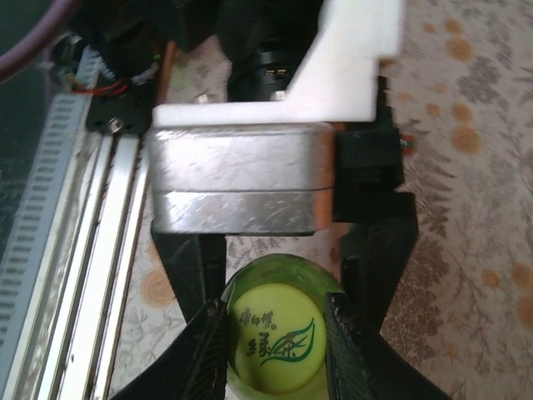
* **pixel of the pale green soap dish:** pale green soap dish not visible
